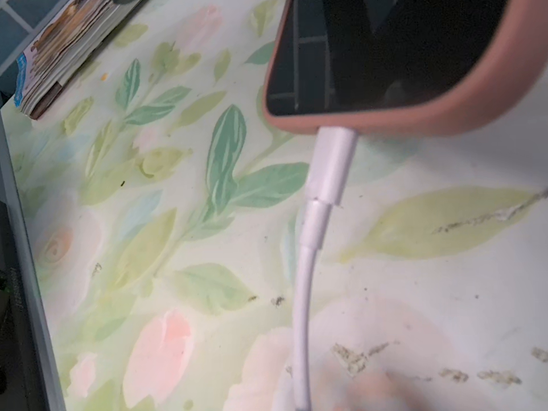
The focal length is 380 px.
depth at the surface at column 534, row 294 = 13 cm
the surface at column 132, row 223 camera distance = 22 cm
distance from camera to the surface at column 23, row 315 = 22 cm
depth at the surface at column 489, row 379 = 12 cm
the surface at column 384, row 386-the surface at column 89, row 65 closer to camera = the surface at column 384, row 386
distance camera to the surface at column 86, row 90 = 32 cm
